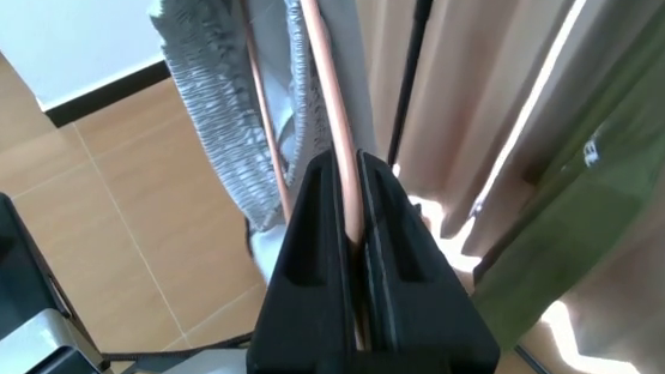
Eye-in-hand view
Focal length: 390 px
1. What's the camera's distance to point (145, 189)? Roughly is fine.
Point (145, 189) sits about 1346 millimeters away.
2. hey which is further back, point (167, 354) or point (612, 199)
I think point (167, 354).
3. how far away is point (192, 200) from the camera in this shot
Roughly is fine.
Roughly 1314 millimeters.
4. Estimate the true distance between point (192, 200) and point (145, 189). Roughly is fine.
Around 186 millimeters.
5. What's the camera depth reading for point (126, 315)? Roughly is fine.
Close to 1098 millimeters.
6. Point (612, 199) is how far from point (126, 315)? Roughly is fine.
Best guess: 1191 millimeters.
